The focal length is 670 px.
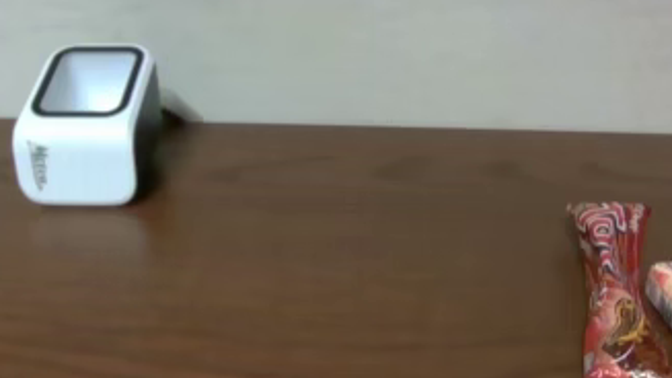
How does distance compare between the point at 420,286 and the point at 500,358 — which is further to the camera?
the point at 420,286

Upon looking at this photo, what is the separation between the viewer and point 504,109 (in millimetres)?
600

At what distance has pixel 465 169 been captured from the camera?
54.5 centimetres

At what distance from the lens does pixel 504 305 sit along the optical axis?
388 mm

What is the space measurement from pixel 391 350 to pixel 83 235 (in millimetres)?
233

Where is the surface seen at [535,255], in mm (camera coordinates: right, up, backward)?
(130, -44, -435)

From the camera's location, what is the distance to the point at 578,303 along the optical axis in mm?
391

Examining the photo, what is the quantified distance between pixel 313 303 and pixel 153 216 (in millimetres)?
153

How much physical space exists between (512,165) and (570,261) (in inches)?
5.59

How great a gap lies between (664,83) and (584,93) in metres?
0.066

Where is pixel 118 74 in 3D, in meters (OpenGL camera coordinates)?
(-0.166, 0.086, -0.510)

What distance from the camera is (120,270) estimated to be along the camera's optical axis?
41.7 cm

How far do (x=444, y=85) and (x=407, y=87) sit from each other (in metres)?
0.032

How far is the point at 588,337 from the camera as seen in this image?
338mm

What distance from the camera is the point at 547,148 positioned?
584 mm

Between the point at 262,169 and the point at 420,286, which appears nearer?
the point at 420,286

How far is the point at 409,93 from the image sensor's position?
0.599m

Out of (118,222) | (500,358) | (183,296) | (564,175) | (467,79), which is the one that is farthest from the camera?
(467,79)

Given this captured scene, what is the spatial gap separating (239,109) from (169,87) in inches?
2.62

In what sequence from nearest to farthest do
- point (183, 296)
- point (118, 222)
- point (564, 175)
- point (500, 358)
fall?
point (500, 358)
point (183, 296)
point (118, 222)
point (564, 175)

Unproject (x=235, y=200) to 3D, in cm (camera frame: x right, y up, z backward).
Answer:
(-7.5, -0.9, -49.7)

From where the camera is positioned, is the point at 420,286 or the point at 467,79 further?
the point at 467,79

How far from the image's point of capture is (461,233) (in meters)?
0.458
